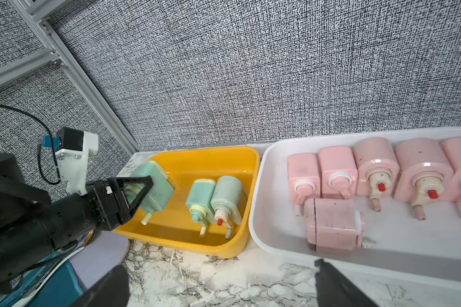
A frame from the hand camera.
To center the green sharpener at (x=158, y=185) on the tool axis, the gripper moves 0.117 meters to the left and 0.098 meters down.
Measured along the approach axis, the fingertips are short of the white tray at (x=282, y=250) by 0.139 meters.
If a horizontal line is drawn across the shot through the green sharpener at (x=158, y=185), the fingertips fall below it.
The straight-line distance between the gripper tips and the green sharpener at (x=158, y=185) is 0.285 meters.
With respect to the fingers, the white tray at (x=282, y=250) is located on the right.
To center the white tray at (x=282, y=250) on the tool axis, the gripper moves 0.087 meters to the right and 0.138 meters down.
